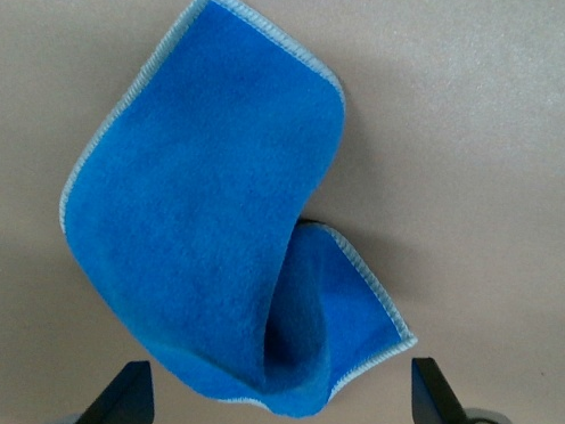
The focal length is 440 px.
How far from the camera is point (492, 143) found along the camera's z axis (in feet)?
0.625

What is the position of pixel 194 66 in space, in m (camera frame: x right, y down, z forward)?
(-0.038, -0.063, 0.194)

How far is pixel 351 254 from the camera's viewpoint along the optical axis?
21.7 centimetres

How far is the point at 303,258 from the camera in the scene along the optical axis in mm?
198

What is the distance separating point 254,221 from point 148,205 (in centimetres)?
5.0

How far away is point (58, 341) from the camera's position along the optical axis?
0.267 m

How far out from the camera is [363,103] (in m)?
0.195

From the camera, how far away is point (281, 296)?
176mm

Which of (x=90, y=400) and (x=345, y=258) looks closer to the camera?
(x=345, y=258)

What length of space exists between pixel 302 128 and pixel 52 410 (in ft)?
0.800

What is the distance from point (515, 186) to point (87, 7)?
8.33 inches

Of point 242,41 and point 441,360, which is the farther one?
point 441,360

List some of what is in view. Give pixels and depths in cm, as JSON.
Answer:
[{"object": "blue cloth", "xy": [219, 260], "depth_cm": 15.7}]

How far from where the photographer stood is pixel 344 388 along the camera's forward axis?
245mm

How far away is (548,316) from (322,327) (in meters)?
0.120

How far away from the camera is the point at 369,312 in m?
0.223

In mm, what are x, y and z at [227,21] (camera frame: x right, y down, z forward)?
(-24, -82, 190)
